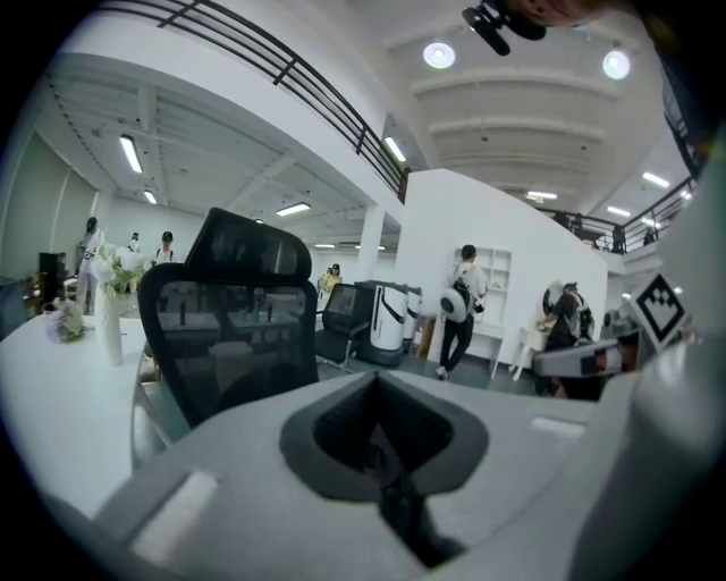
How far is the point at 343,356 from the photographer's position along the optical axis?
1.297 metres

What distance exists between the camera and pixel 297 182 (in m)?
2.668

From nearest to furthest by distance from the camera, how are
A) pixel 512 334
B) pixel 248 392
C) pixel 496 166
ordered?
pixel 248 392
pixel 512 334
pixel 496 166

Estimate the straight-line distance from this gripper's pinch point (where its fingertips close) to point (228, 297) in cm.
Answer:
44.2

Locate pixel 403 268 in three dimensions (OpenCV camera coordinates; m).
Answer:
(0.663, -0.398, 3.349)

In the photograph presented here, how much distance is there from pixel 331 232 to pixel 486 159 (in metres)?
5.496

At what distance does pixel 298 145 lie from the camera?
1510 millimetres

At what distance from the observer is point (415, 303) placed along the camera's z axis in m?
2.757

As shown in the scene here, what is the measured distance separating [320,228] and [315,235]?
40.1 cm

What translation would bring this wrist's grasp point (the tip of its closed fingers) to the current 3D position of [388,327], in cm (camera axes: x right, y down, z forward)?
(22.8, 44.0, 201.9)

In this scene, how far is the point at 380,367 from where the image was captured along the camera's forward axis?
208.4 cm

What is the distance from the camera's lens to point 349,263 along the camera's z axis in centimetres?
508.9

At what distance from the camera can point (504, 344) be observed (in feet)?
7.831

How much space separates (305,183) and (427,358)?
11.938 ft

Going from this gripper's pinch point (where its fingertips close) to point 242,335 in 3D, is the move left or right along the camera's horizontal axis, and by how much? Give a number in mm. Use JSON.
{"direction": "left", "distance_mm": 343}

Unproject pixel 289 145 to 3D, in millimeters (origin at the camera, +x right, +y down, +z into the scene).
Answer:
(-906, -1618, 1510)

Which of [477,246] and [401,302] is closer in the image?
[401,302]

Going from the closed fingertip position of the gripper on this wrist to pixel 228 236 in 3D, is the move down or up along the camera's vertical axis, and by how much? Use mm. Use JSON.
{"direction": "up", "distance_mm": 179}

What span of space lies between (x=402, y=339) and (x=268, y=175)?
3.302 m

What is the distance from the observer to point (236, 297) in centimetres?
38.1

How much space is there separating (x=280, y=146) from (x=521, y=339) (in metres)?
4.629

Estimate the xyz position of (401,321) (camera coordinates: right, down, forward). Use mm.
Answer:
(410, 439, 2213)

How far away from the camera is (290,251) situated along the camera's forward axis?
1.671 feet

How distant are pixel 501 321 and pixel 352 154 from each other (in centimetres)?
348.9

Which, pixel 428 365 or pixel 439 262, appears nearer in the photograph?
pixel 428 365

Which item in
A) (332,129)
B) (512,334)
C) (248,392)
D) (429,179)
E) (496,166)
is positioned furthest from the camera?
(496,166)

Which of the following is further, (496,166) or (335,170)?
(496,166)
